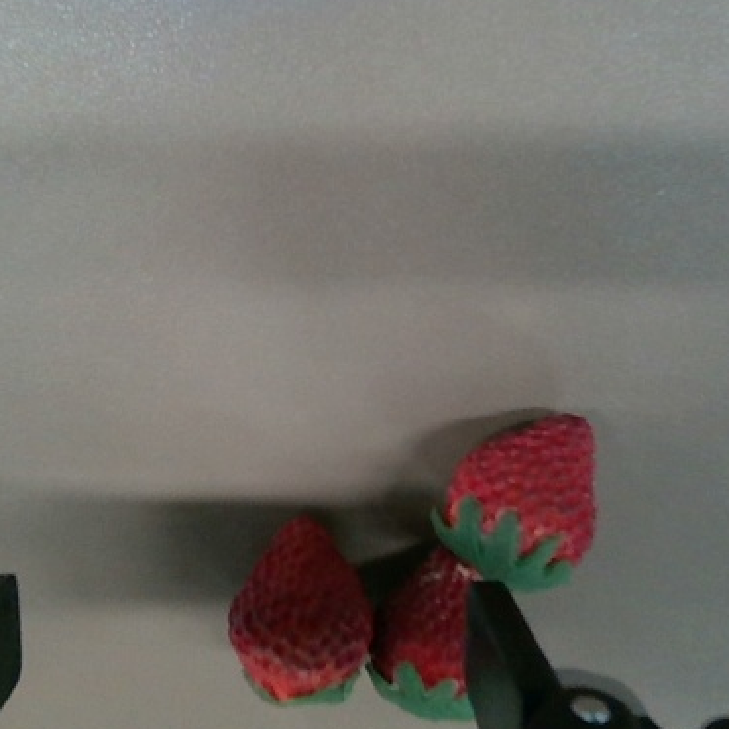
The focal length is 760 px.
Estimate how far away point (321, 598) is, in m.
0.164
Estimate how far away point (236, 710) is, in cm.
19.9
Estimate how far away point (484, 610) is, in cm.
13.5
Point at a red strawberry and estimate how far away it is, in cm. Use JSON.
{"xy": [301, 616], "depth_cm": 16.1}
